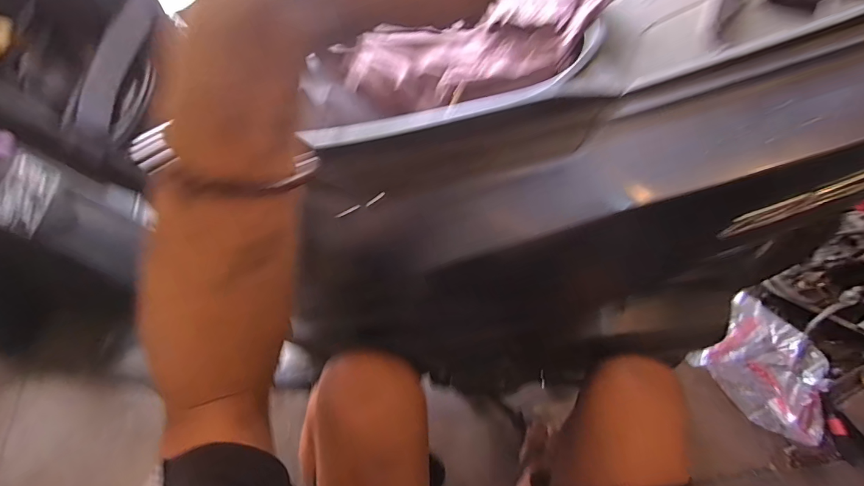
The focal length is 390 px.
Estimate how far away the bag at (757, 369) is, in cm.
85.6
